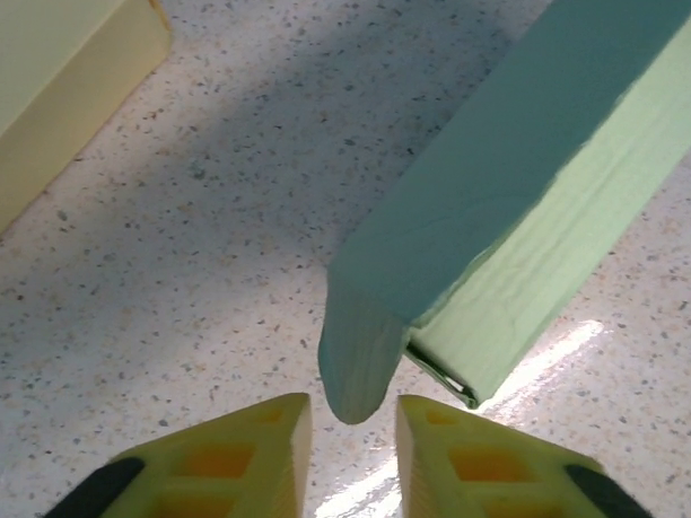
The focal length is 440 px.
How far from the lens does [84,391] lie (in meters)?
0.20

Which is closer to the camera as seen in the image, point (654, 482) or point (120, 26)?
point (120, 26)

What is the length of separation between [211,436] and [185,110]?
0.17 m

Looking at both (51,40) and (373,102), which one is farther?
(373,102)

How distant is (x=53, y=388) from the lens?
19.8 centimetres

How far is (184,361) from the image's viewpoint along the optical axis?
0.662 ft

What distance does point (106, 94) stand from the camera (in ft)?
0.62

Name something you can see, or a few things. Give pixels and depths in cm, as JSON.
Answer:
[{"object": "yellow box", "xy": [54, 86], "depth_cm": 16.3}]

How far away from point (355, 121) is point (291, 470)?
173 millimetres

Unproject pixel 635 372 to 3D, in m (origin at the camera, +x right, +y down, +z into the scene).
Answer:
(0.143, 0.056, 0.215)

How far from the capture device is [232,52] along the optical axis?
20.6 centimetres

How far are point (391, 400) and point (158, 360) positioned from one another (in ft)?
0.36

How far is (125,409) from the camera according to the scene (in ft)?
0.66

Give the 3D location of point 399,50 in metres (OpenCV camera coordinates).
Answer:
(0.026, -0.101, 0.211)

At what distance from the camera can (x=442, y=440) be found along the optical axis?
0.228ft

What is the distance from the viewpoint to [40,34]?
16.0 centimetres

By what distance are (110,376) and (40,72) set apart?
0.13m

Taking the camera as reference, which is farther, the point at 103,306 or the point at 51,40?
the point at 103,306
